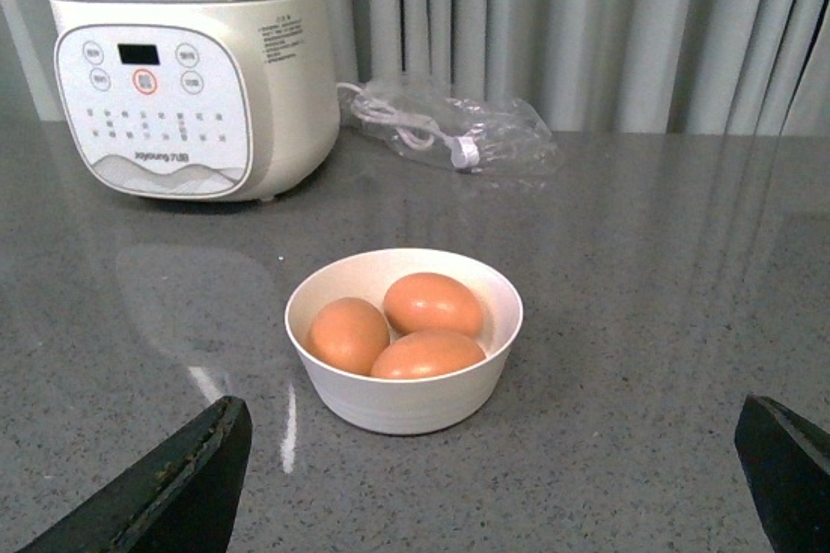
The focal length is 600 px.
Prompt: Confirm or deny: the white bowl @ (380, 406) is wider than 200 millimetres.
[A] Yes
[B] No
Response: [B]

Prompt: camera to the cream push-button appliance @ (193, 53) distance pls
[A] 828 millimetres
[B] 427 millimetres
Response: [B]

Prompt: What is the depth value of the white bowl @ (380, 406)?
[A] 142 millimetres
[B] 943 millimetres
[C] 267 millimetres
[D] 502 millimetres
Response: [C]

